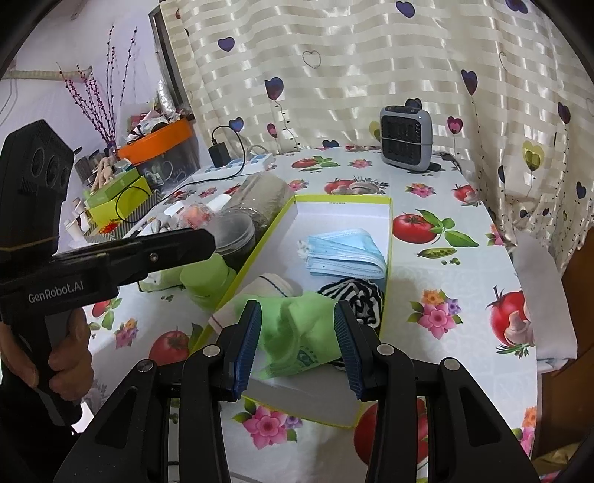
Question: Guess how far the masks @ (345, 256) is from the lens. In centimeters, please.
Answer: Approx. 21.6 cm

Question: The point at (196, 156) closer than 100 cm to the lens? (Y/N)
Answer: Y

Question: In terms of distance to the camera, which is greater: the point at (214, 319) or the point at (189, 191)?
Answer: The point at (189, 191)

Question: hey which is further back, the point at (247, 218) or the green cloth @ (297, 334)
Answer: The point at (247, 218)

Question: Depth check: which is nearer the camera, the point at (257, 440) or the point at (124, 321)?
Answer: The point at (257, 440)

